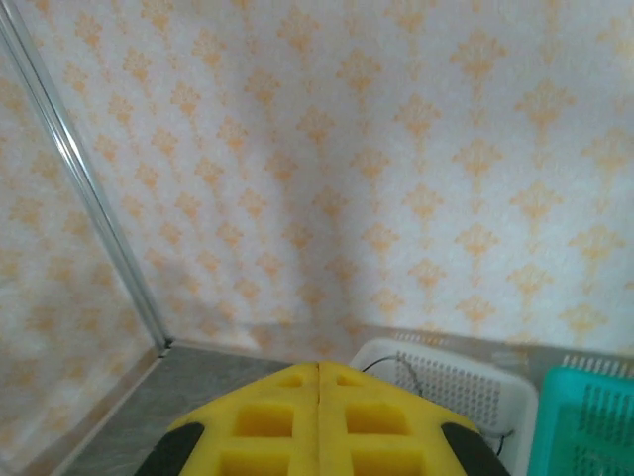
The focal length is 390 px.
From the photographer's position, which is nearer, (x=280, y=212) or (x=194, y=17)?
(x=194, y=17)

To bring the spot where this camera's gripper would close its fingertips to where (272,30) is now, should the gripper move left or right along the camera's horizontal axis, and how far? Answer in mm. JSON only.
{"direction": "left", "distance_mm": 64}

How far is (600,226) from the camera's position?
1.575 ft

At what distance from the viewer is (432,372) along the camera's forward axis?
61.7 centimetres

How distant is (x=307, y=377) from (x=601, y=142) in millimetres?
497

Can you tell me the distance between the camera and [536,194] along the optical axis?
1.608ft

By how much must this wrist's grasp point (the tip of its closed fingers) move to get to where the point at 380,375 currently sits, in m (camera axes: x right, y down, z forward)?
(0.104, 0.209, 0.578)

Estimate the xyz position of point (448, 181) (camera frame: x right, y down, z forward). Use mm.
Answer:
(172, -71, 524)

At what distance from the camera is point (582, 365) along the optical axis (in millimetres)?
582

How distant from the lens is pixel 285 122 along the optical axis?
1.858 feet

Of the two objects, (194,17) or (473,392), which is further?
(473,392)

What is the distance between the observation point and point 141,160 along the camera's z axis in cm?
70.6

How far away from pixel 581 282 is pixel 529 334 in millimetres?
118

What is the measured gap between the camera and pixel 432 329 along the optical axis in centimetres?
65.8

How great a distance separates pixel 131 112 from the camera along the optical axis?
0.659 meters

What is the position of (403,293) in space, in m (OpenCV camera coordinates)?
(0.137, 0.096, 0.642)

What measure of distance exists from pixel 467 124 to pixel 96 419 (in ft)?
2.919

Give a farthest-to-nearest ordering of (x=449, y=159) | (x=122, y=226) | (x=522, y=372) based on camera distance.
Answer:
1. (x=122, y=226)
2. (x=522, y=372)
3. (x=449, y=159)

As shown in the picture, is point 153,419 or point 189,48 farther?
point 153,419

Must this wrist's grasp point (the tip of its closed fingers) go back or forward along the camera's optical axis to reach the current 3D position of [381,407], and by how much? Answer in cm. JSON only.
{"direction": "back", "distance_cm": 2.3}

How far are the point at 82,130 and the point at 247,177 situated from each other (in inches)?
13.74

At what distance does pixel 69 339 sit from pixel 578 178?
89.8cm

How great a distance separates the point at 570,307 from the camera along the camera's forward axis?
0.548m

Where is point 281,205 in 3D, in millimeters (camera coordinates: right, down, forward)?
(-65, -48, 643)

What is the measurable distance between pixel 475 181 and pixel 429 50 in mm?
176

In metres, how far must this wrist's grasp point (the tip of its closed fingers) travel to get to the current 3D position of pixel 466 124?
0.459

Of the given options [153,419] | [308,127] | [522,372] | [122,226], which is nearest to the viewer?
[308,127]
